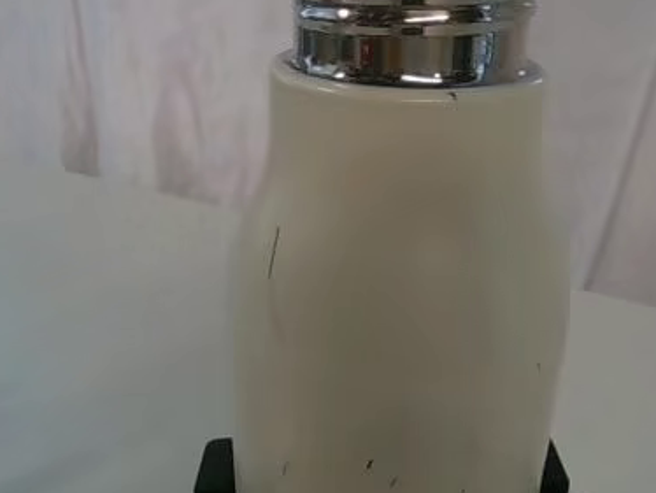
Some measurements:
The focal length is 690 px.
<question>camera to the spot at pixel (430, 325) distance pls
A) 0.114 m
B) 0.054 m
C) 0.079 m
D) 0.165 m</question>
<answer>A) 0.114 m</answer>
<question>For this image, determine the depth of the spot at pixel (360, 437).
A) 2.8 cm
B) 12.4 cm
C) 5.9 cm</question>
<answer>B) 12.4 cm</answer>
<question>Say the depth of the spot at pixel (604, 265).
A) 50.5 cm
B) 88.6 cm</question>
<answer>A) 50.5 cm</answer>
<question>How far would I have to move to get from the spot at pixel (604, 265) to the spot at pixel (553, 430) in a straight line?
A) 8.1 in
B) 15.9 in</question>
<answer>A) 8.1 in</answer>
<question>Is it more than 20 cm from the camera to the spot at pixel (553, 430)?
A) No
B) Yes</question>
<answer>B) Yes</answer>
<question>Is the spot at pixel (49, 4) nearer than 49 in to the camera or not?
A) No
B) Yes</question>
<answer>B) Yes</answer>
